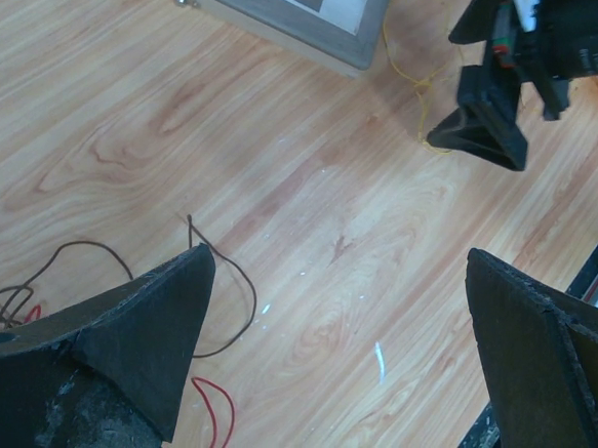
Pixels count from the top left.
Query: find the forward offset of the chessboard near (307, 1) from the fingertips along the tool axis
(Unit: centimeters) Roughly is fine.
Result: 25 cm.
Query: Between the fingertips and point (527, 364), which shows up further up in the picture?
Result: The fingertips.
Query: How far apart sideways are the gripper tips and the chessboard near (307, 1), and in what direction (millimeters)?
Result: Left: 26 mm.
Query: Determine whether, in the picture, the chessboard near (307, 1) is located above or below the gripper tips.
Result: Above.
